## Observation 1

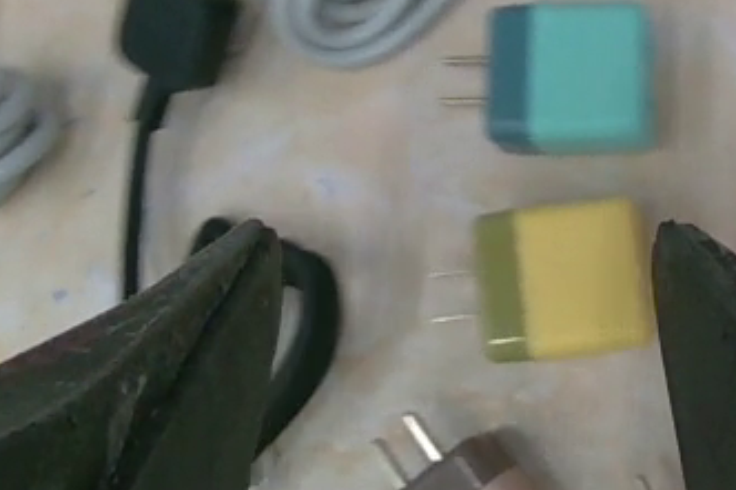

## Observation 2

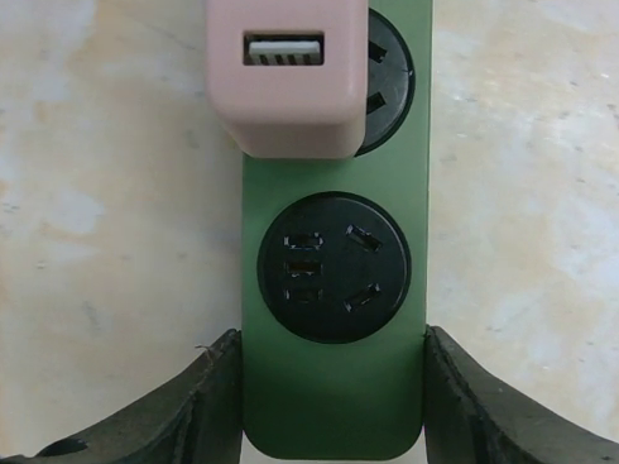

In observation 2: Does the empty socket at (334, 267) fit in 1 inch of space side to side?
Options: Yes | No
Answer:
No
